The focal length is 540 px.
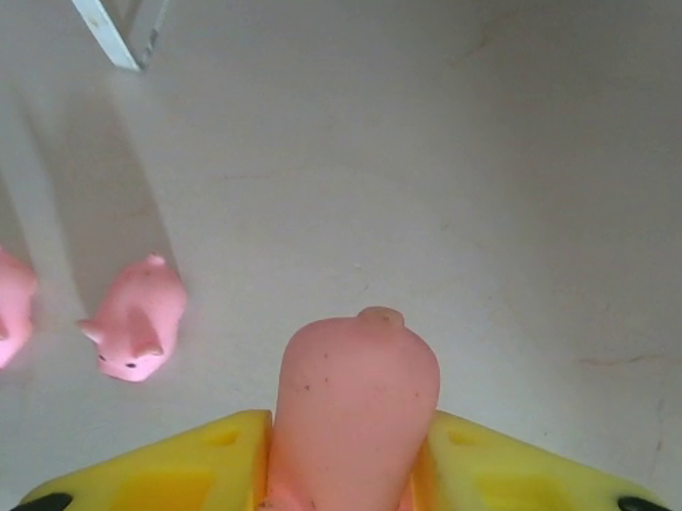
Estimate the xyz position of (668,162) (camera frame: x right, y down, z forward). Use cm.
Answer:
(14.8, -4.2, 24.2)

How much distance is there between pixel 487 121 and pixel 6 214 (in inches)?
8.43

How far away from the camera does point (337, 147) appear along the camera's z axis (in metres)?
0.238

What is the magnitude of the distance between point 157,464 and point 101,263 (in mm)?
173

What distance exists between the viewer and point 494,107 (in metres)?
0.245

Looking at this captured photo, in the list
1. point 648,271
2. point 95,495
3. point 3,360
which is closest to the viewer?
point 95,495

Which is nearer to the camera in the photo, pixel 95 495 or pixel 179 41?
pixel 95 495

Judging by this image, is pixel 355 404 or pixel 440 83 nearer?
pixel 355 404

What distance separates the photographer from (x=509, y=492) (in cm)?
7.3

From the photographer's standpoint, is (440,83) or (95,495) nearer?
(95,495)

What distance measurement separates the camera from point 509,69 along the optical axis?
249 mm

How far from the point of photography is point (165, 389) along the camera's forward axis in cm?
21.6

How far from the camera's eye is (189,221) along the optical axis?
0.230m

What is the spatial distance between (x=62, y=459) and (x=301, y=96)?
0.589 feet

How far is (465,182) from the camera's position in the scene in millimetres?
237

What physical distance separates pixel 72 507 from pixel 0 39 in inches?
10.08

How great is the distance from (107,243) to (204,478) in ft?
0.586

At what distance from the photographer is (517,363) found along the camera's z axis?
22.2cm

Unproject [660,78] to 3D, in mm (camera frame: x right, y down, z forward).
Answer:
(150, -83, 250)

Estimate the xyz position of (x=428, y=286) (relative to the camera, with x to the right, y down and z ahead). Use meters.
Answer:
(0.037, 0.013, 0.227)

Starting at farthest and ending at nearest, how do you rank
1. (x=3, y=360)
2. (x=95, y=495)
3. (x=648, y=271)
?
(x=648, y=271) → (x=3, y=360) → (x=95, y=495)

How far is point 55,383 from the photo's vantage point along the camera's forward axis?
0.704 ft

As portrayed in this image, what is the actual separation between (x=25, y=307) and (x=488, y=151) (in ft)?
0.665
